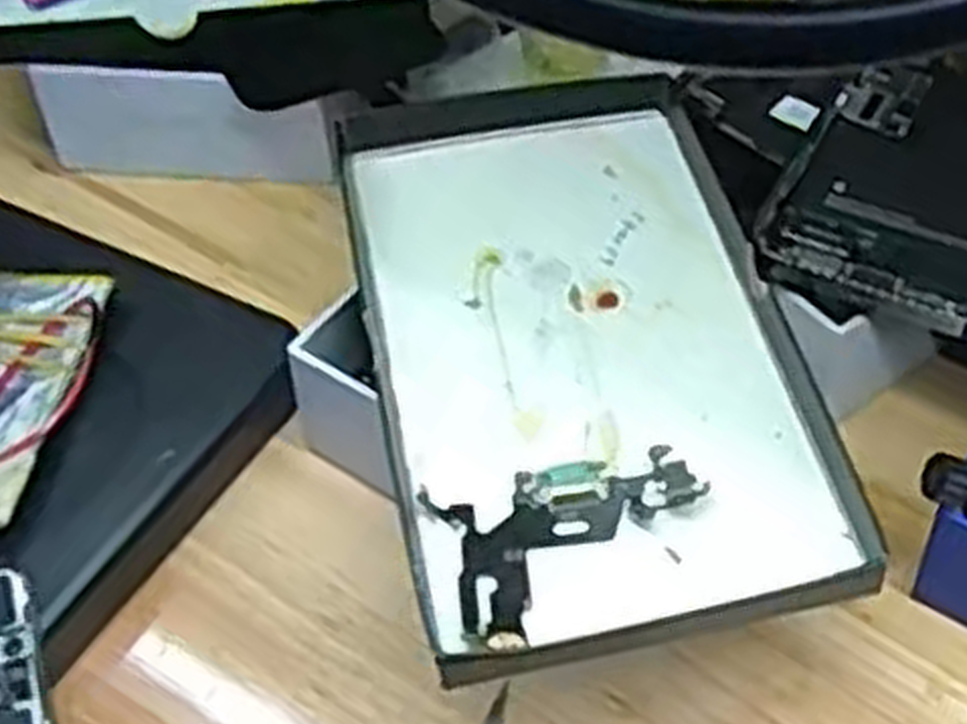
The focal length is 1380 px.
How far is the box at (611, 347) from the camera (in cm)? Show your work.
Opposite edges: (541, 86), (666, 638)
True size ≈ 15.8 cm
Size in the image = √((666 − 541)² + (638 − 86)²) = 566 px
Depth = focal length × true size ÷ size in the image = 1380 × 15.8 ÷ 566 = 38.5 cm
